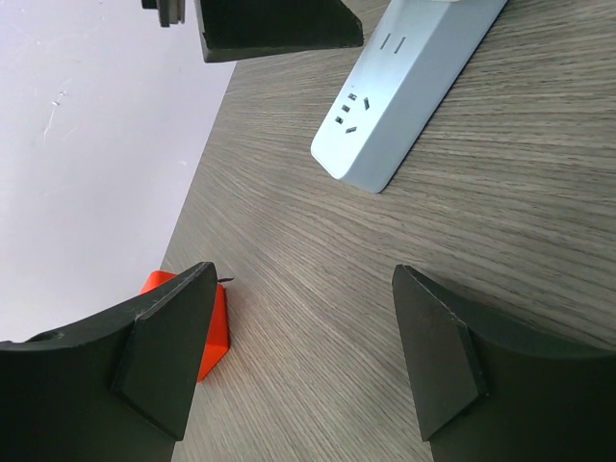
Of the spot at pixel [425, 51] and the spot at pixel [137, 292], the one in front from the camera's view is the spot at pixel [425, 51].
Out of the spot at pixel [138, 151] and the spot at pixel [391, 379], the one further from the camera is the spot at pixel [138, 151].
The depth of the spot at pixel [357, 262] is 18.8 cm.
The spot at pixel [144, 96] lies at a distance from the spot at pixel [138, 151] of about 7.1 cm.
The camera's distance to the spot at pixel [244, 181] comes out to 34.1 cm.
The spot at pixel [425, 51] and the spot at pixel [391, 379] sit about 13.5 cm from each other.
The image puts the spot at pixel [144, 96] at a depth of 48.4 cm.
